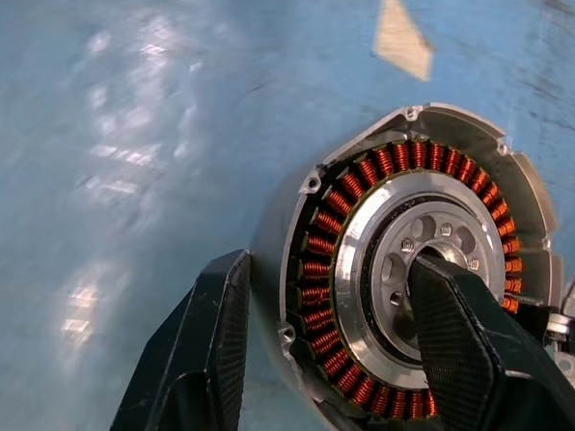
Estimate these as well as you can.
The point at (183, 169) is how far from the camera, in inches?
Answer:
About 4.6 in from the camera.
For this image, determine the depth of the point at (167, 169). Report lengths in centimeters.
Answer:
The camera is 11.6 cm from the point at (167, 169).
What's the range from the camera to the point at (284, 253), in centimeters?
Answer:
9.6 cm, roughly.
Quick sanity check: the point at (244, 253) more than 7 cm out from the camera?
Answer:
yes
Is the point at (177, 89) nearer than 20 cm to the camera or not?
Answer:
yes
